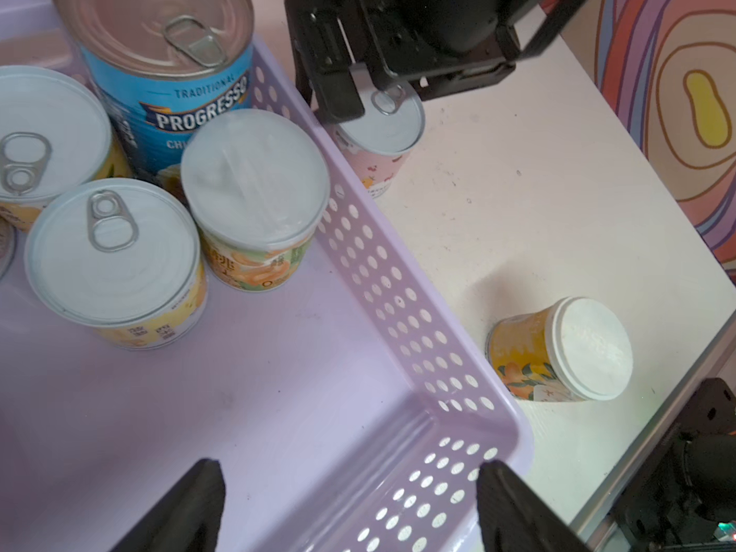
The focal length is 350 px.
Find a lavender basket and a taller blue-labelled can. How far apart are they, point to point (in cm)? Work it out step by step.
Lavender basket: at (393, 299), depth ≈ 23.5 cm
Taller blue-labelled can: at (171, 98), depth ≈ 16.5 cm
Gap in the image plane ≈ 14.6 cm
Depth gap = 23.5 - 16.5 = 7.0 cm
Distance = √(gap in the image plane² + depth gap²) = √(14.6² + 7.0²) = 16.2 cm
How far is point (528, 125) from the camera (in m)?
0.390
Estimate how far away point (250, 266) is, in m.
0.203
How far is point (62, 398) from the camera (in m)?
0.200
